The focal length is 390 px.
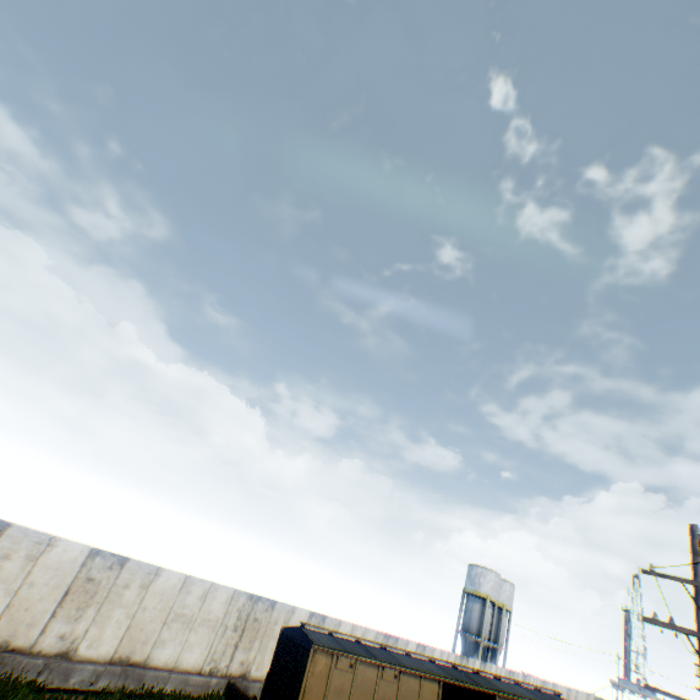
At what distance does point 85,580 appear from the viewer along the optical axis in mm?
12457

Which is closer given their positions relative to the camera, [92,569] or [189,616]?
[92,569]

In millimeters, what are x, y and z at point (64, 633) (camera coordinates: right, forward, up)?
(-8669, 11933, -8732)

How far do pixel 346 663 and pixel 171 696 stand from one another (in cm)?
633

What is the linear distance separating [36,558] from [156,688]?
651cm

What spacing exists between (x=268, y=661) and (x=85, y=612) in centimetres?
858

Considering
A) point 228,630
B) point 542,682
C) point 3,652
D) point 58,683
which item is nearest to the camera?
point 3,652

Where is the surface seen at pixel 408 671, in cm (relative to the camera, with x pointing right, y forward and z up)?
(201, 1291, -1100)

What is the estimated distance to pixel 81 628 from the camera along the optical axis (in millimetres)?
12259

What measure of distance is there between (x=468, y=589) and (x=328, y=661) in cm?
4454

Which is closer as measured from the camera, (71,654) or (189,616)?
(71,654)

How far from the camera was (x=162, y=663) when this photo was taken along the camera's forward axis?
13.8m

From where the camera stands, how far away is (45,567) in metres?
11.8

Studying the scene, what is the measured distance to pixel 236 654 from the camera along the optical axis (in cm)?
1591

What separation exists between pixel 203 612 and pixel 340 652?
20.0 feet

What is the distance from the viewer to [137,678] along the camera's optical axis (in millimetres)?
13191

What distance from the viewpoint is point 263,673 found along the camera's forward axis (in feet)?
54.8

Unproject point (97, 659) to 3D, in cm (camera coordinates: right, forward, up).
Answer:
(-804, 1246, -998)

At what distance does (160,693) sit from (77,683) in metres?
2.81

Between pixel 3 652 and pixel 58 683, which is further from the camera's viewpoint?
pixel 58 683

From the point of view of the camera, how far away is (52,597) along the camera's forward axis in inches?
465

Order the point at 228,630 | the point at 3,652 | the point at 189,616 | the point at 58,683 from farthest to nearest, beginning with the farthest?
the point at 228,630
the point at 189,616
the point at 58,683
the point at 3,652

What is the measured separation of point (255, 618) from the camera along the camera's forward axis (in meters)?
16.7
